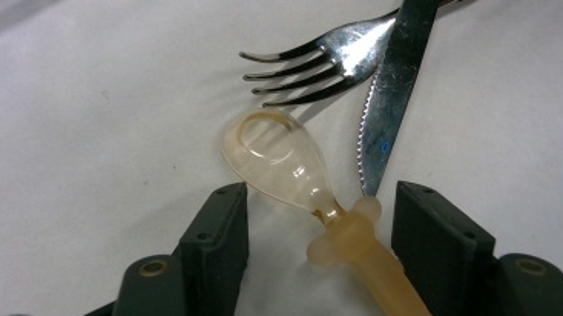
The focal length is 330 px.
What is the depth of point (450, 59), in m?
0.14
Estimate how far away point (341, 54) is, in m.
0.13
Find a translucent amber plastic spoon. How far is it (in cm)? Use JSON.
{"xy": [278, 164], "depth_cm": 11.6}
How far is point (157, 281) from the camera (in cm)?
5.8
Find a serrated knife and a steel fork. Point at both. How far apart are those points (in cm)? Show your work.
Serrated knife: at (393, 85), depth ≈ 12.1 cm
Steel fork: at (319, 65), depth ≈ 12.5 cm
Difference in the image plane ≈ 2.8 cm
Depth difference = 12.5 - 12.1 = 0.4 cm
Straight-line distance = √(difference in the image plane² + depth difference²) = √(2.8² + 0.4²) = 2.8 cm
